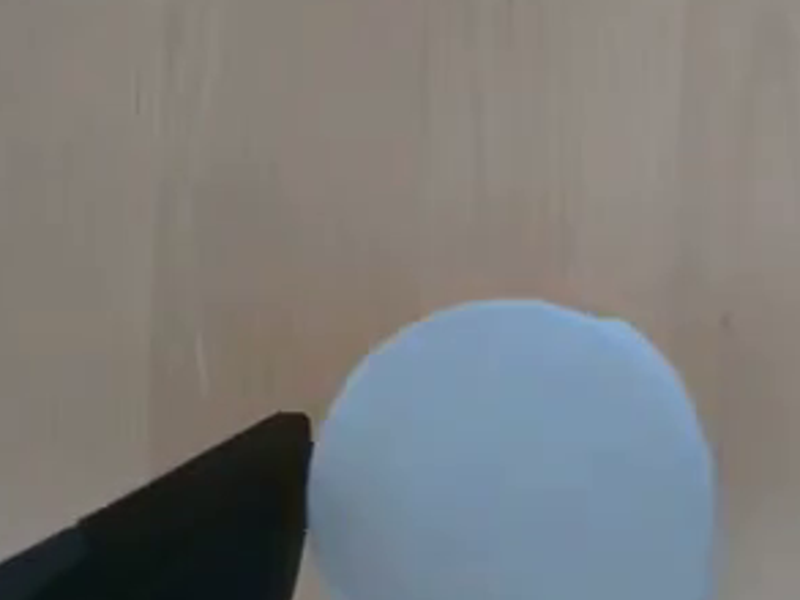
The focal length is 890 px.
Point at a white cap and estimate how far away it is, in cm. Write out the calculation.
Pixel: (514, 533)
Edge pixels: (309, 505), (716, 505)
Size in the image = 716 - 309 = 407 px
Physical size ≈ 4.4 cm
Distance = focal length · physical size / size in the image = 890 · 4.4 / 407 = 9.6 cm
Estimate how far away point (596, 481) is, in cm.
9.4
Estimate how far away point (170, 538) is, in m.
0.074
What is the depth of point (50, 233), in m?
0.157
